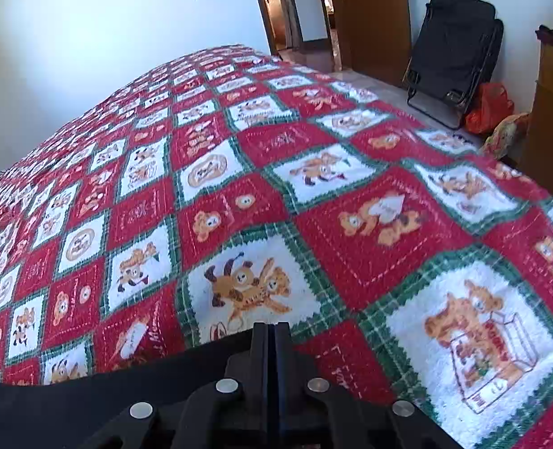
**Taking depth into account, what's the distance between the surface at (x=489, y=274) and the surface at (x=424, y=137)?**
23.3 centimeters

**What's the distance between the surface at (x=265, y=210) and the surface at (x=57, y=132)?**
144.3 centimeters

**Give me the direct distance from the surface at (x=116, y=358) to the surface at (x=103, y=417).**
4.6 centimeters

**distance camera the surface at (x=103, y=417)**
11.2 centimeters

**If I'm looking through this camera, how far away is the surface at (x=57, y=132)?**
102.2 centimeters

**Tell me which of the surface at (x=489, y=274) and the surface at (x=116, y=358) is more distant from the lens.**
the surface at (x=116, y=358)

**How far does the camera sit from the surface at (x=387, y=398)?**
8.6 centimeters

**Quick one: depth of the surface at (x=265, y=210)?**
21.5 centimeters

